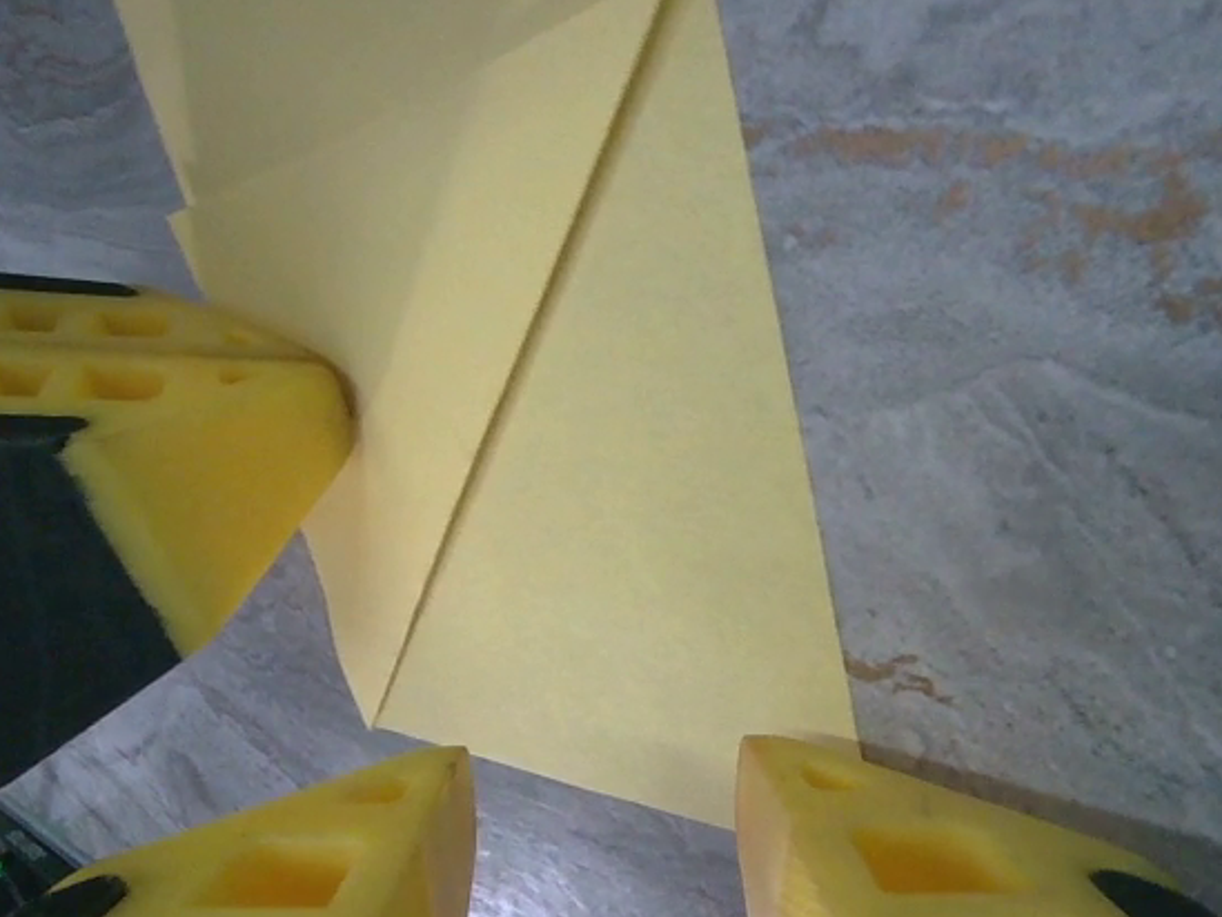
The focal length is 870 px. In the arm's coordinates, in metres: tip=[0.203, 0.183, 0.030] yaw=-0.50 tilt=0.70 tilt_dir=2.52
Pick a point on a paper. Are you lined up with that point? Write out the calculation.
Paper: at (566, 548)
Spot straight below the gripper: (702, 700)
Error right in the picture ≈ -0.021 m
Error up in the picture ≈ 0.015 m
Picture right, in the arm's axes = (cos(yaw), sin(yaw)) = (cos(-0.50), sin(-0.50)) = (0.878, -0.479)
Picture up, in the arm's axes = (-sin(yaw), cos(yaw)) = (0.479, 0.878)
Move = error right × picture right + error up × picture up = -0.021 × (0.878, -0.479) + 0.015 × (0.479, 0.878) = (-0.011, 0.023) m
New position = tip + move = (0.203, 0.183) + (-0.011, 0.023) = (0.192, 0.206) m
Distance to move = √((-0.011)² + 0.023²) = 0.025 m
Lined up (within 0.02 m)? 0.025 ≥ 0.02, so no
